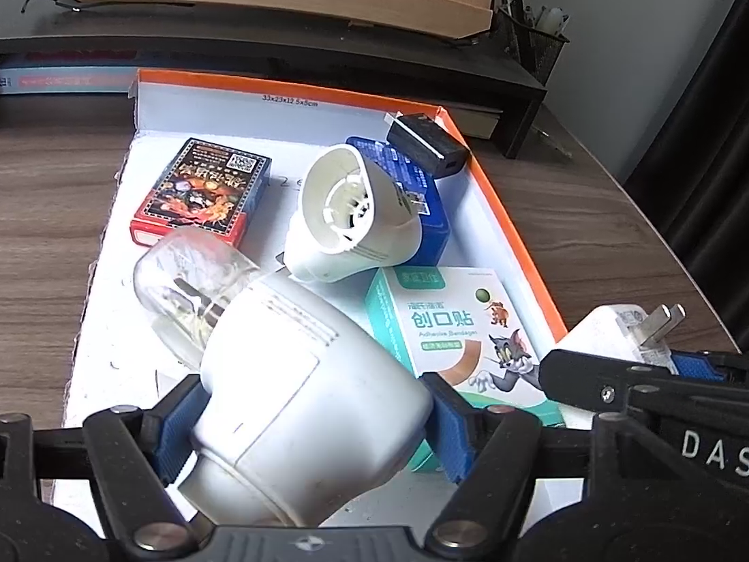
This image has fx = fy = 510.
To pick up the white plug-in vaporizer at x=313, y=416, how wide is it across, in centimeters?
4.8 cm.
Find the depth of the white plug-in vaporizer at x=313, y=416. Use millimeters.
109 mm.
